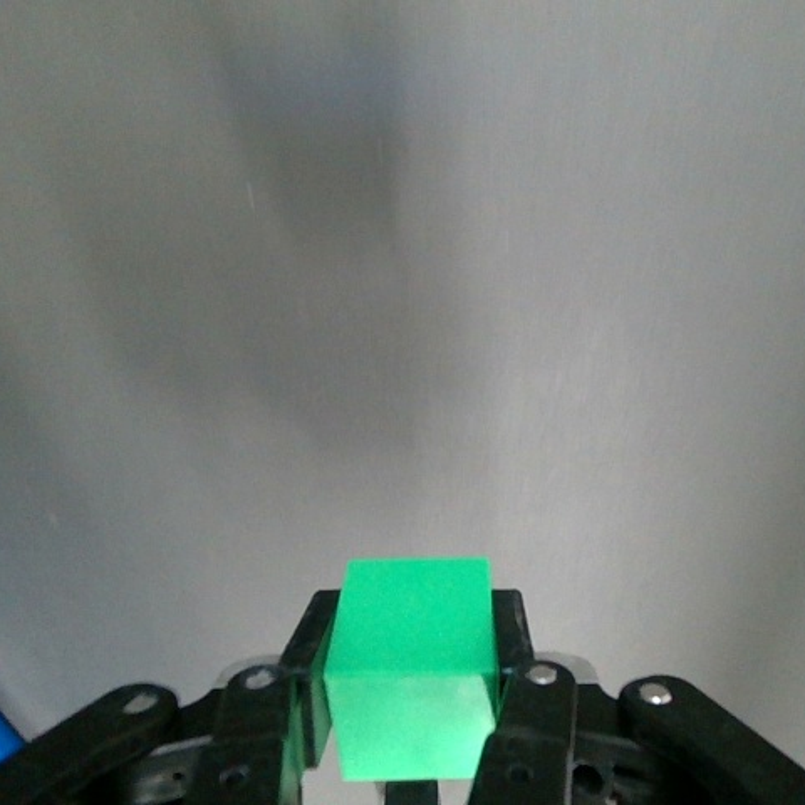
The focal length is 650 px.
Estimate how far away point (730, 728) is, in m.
0.100
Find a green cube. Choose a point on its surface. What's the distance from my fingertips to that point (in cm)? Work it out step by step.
Where the fingertips would meet: pixel (418, 655), depth ~ 16.4 cm
Green cube: pixel (411, 671), depth ~ 12.4 cm
Ahead = object depth - fingertip depth = 12.4 - 16.4 = -4.0 cm
Right of the fingertips ~ 0.1 cm
Down from the fingertips ~ -1.2 cm
Straight-line distance = sqrt(ahead**2 + right**2 + down**2) = sqrt((-4.0)**2 + 0.1**2 + (-1.2)**2) = 4.2 cm
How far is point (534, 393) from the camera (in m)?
0.263
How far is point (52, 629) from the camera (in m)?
0.341
